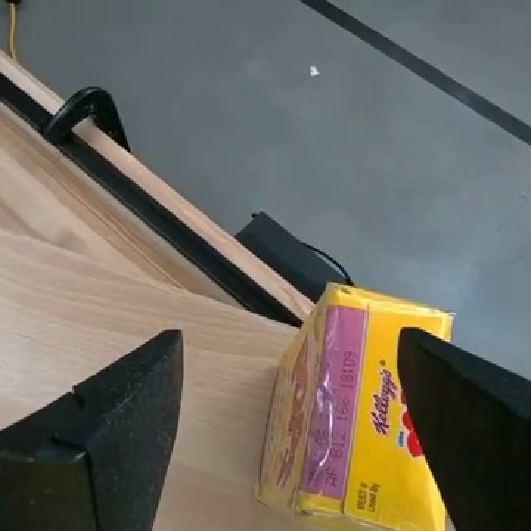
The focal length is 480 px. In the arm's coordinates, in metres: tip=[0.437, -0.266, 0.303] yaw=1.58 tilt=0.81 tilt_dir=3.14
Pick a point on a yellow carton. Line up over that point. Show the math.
Yellow carton: pixel (345, 474)
Spot straight below the gripper: (272, 420)
Offset right in the image ≈ 0.015 m
Offset up in the image ≈ -0.025 m
Image right, in the arm's axes = (cos(yaw), sin(yaw)) = (cos(1.58), sin(1.58)) = (-0.009, 1.000)
Image up, in the arm's axes = (-sin(yaw), cos(yaw)) = (-1.000, -0.009)
Move = offset right × image right + offset up × image up = 0.015 × (-0.009, 1.000) + (-0.025) × (-1.000, -0.009) = (0.025, 0.015) m
New position = tip + move = (0.437, -0.266) + (0.025, 0.015) = (0.462, -0.251) m
Distance to move = √(0.025² + 0.015²) = 0.029 m
Lined up to begin with (within 0.02 m)? 0.029 ≥ 0.02, so no
